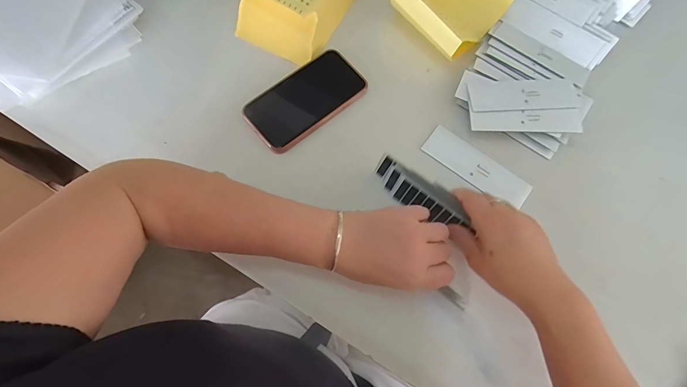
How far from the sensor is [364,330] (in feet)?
1.217

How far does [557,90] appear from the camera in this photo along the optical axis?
0.453m

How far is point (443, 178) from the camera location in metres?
0.436

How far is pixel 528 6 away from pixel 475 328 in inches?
17.41

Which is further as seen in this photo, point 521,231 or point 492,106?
point 492,106

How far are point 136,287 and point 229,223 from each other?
0.911 meters

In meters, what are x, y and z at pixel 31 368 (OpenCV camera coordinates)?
(-0.155, 0.087, 0.171)

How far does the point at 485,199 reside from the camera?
14.12 inches

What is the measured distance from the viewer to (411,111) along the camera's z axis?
0.453m

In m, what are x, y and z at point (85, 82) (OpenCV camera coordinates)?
(-0.335, -0.144, 0.452)

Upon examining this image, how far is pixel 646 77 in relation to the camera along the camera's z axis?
2.008 ft

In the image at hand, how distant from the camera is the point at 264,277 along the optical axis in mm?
379

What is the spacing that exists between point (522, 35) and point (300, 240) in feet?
1.412

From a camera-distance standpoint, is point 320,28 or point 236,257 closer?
point 236,257

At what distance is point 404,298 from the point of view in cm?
37.5

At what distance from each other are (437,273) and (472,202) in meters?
0.082

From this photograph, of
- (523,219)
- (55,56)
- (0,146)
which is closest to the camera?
(523,219)

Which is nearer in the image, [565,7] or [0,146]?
[565,7]

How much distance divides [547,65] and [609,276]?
275 mm

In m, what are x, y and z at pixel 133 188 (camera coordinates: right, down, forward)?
(-0.176, -0.004, 0.293)

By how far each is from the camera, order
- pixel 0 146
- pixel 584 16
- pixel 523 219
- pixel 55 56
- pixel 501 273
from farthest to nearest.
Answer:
pixel 0 146 → pixel 584 16 → pixel 55 56 → pixel 523 219 → pixel 501 273

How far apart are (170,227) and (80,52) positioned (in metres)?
0.297

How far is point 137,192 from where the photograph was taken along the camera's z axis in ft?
0.960
